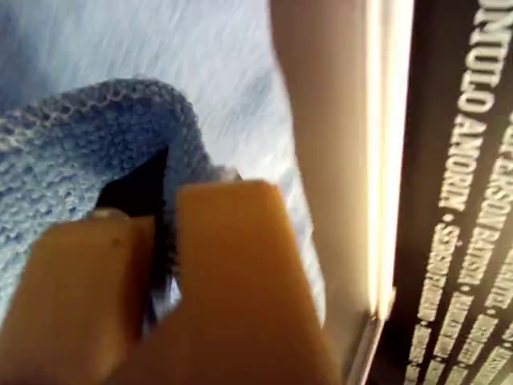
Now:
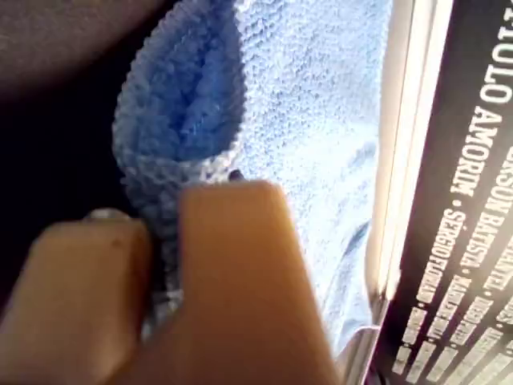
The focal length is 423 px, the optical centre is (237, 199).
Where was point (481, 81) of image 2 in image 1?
[457, 90]
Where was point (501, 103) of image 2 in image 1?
[483, 111]
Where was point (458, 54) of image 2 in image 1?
[431, 62]
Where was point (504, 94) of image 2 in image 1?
[485, 101]
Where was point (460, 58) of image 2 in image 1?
[433, 65]
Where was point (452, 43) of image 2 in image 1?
[422, 50]
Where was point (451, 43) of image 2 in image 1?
[422, 50]
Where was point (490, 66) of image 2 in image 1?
[466, 74]
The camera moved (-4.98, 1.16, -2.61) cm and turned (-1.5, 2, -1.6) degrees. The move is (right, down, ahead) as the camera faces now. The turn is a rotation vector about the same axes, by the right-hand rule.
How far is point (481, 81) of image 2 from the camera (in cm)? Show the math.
In image 1: (457, 90)
Lens distortion: small
Without the rotation = (457, 90) rotated by (1.5, -2, 1.6) degrees = (443, 86)
Parallax in x = 443 - 481 = -38 px
Pixels from centre = 443 - 237 = 206 px
Depth = (focal length * move right - pixels from centre * move ahead) / parallax = (423 * (-4.98) - 206 * (-2.61)) / (-38) = (-2106.54 - (-537.66)) / (-38) = -1568.88 / (-38) = 41.3 cm
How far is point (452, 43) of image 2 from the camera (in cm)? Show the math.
In image 1: (422, 50)
Lens distortion: small
Without the rotation = (422, 50) rotated by (1.5, -2, 1.6) degrees = (410, 45)
Parallax in x = 410 - 452 = -42 px
Pixels from centre = 410 - 237 = 173 px
Depth = (focal length * move right - pixels from centre * move ahead) / parallax = (423 * (-4.98) - 173 * (-2.61)) / (-42) = (-2106.54 - (-451.53)) / (-42) = -1655.01 / (-42) = 39.4 cm
